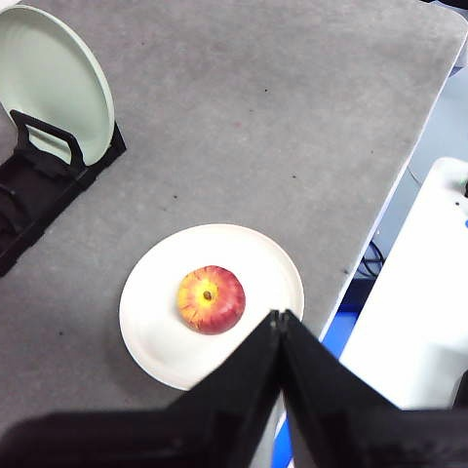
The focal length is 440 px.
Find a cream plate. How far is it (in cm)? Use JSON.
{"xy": [176, 355], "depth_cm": 47.0}
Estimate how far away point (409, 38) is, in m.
0.79
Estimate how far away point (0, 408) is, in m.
0.45
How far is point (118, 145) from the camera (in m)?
0.61
